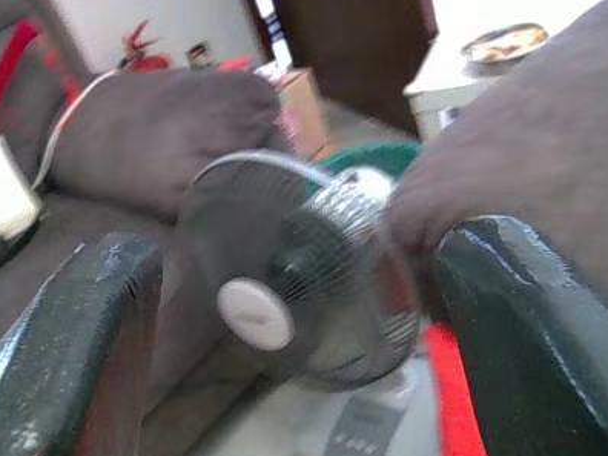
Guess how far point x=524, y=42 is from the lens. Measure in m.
1.133m
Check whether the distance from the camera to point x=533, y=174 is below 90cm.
yep
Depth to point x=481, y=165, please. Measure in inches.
20.9in
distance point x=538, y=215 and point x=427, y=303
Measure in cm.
16.3cm
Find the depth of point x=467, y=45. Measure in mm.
1213mm
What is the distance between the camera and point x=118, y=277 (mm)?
78mm
